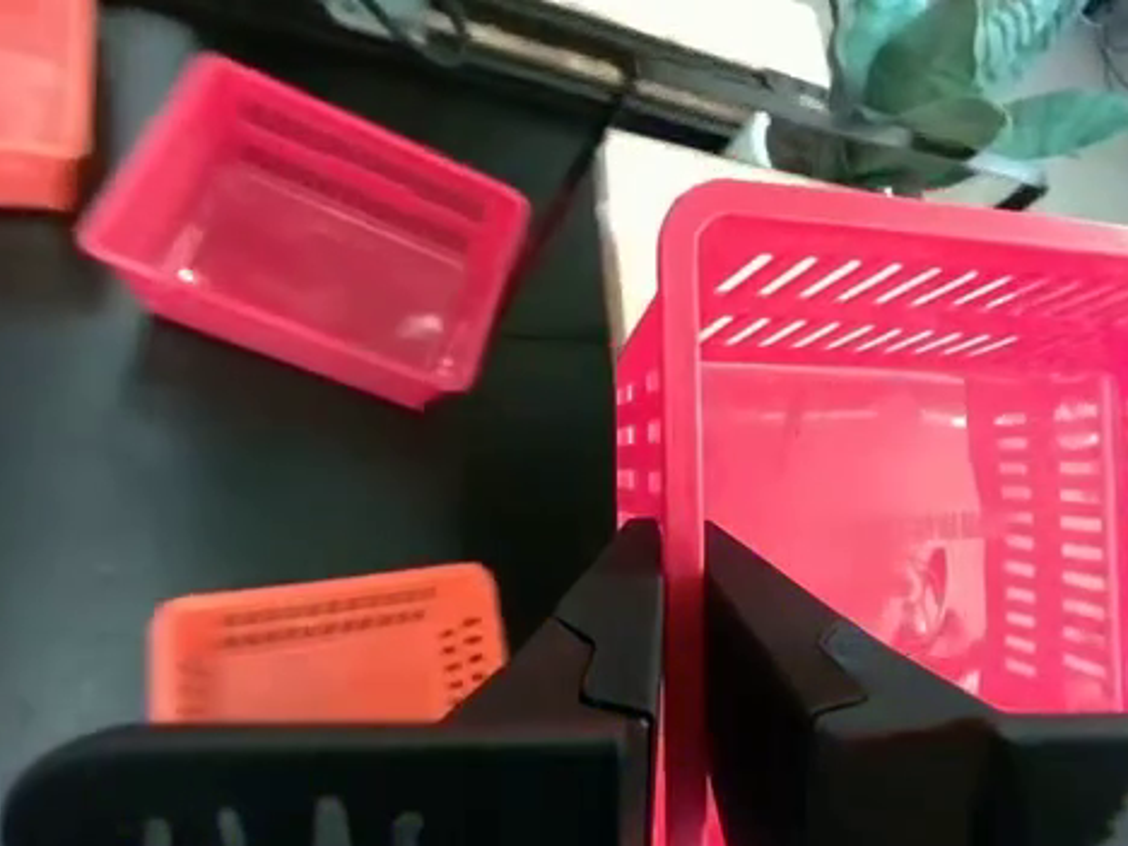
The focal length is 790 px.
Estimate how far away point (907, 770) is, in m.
0.047
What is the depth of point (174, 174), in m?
0.333
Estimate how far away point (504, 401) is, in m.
0.392
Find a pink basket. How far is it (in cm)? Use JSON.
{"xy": [304, 237], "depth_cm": 37.9}
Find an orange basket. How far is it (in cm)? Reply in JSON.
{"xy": [357, 649], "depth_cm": 31.9}
